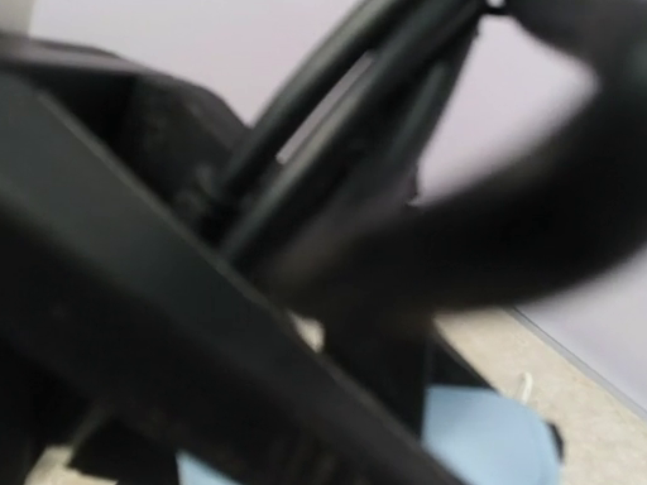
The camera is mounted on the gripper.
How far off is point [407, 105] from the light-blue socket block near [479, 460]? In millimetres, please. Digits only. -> 39
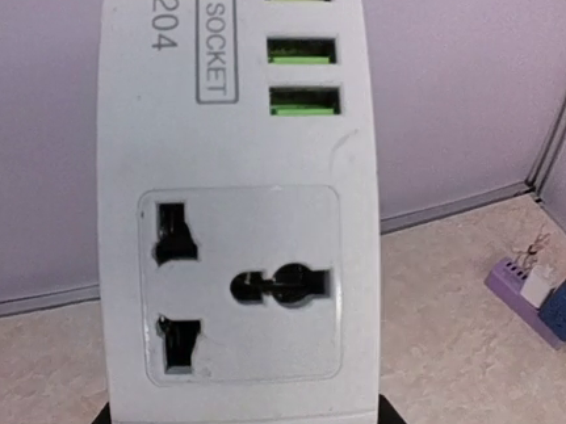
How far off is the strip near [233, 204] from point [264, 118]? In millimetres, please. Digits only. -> 15
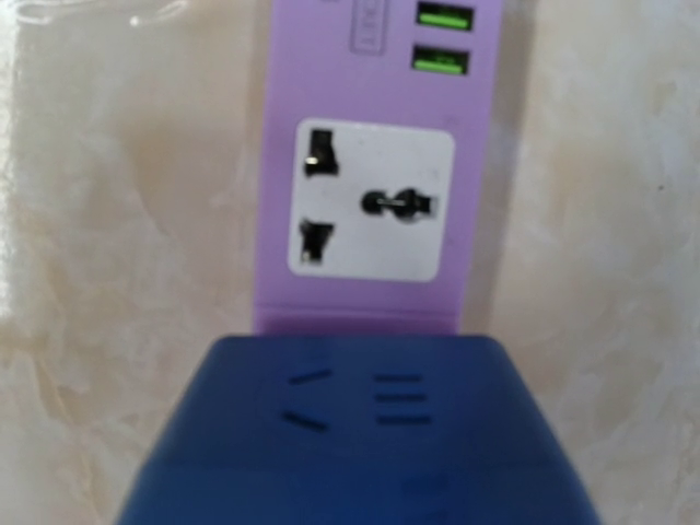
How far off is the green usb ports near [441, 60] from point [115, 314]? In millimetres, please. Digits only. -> 110
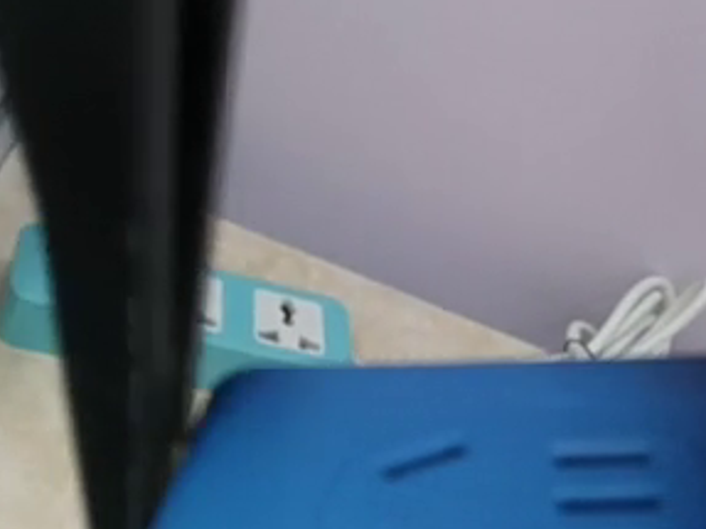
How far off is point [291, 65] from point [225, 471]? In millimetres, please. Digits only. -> 567
